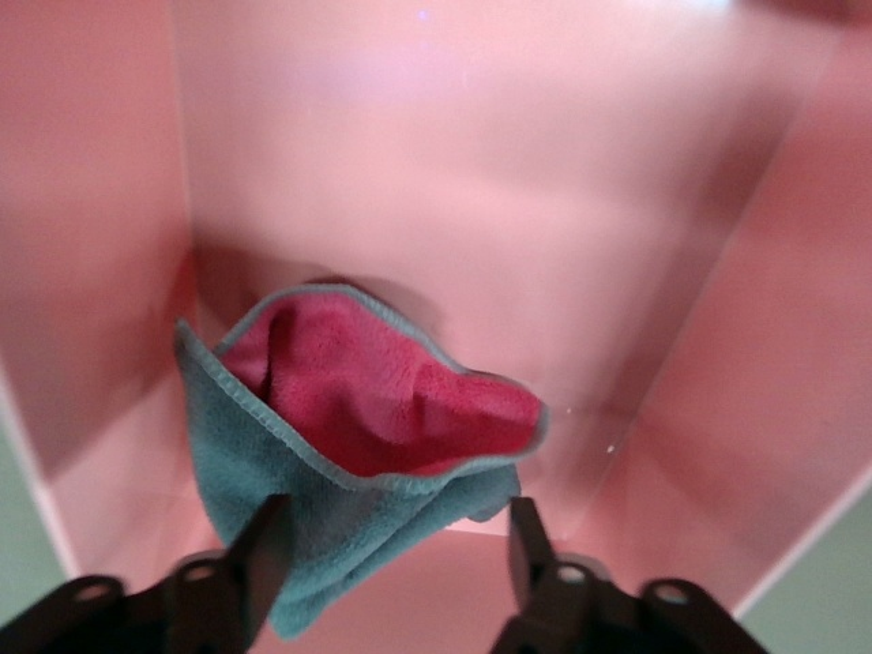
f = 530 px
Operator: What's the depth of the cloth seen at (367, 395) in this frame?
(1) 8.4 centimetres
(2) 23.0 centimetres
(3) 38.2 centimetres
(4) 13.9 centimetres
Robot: 2
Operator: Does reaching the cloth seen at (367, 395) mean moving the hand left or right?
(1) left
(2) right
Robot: 1
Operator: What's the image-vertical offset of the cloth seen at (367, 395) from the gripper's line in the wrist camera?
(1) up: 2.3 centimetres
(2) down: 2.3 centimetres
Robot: 1
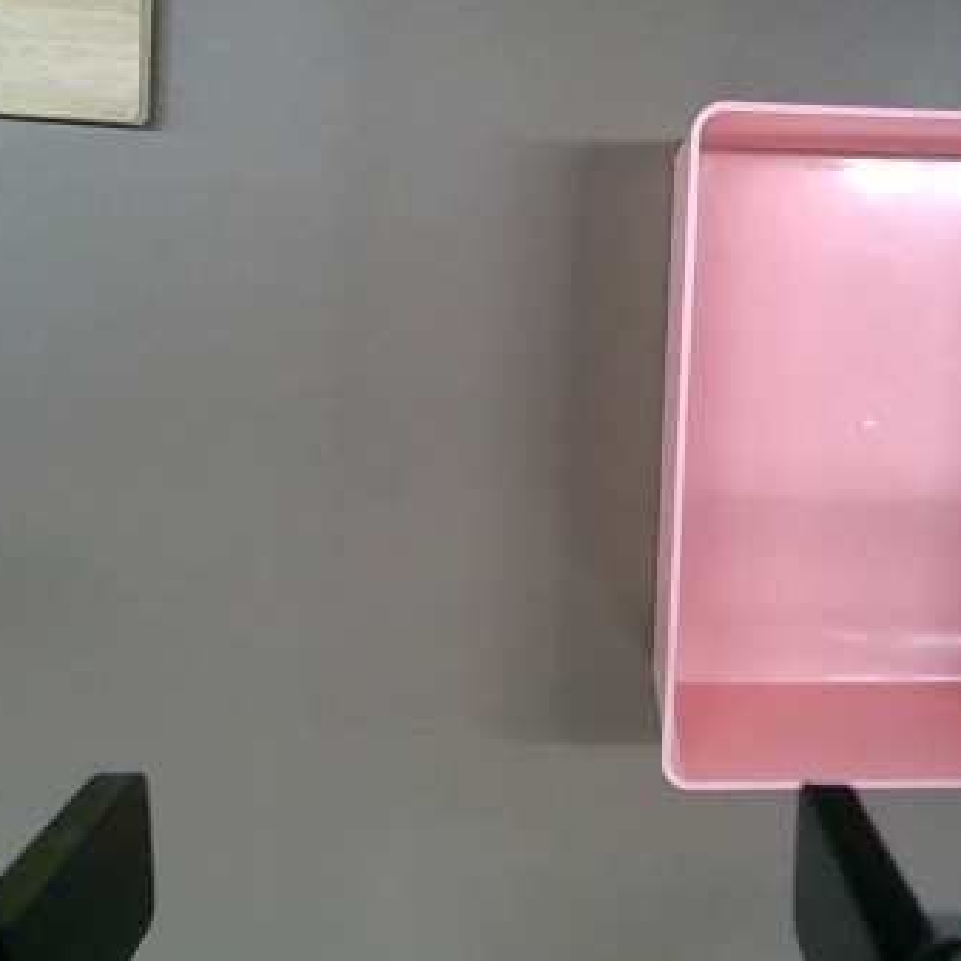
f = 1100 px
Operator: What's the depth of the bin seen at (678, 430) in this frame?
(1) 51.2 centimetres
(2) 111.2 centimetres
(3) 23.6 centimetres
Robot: 1
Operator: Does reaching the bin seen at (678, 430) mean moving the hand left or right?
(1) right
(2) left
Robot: 1
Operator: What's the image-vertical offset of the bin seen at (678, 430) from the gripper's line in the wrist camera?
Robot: up: 0.6 centimetres
